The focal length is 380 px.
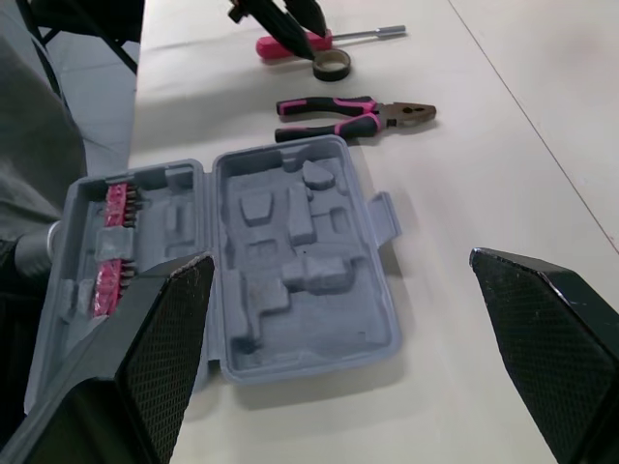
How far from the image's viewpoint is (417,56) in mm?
429

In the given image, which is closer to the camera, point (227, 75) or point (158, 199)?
point (158, 199)

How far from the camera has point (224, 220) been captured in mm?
315

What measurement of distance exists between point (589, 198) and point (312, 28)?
11.88 inches

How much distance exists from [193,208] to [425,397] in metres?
0.231

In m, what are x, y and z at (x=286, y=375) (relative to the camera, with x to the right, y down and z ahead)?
(-0.017, 0.093, 0.244)

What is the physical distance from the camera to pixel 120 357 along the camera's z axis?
5.8cm

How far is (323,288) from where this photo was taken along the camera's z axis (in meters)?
0.283

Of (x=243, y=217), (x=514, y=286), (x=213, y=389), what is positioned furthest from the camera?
(x=243, y=217)

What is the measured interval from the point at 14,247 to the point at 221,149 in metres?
0.198

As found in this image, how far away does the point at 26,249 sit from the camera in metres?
0.322

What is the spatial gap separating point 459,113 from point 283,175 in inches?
7.51

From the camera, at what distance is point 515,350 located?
0.273 feet

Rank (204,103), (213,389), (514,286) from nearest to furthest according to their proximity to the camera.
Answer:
1. (514,286)
2. (213,389)
3. (204,103)

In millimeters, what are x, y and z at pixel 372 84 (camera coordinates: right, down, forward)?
(65, -158, 407)

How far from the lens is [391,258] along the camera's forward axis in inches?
11.76

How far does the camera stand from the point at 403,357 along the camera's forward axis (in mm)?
258

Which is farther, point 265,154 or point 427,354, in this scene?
point 265,154

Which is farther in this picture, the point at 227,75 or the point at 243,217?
the point at 227,75

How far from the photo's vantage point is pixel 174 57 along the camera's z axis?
454 mm

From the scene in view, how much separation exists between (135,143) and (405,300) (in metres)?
0.305

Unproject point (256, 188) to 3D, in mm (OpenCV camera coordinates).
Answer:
(-49, -37, 335)

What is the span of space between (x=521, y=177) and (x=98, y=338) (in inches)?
14.13
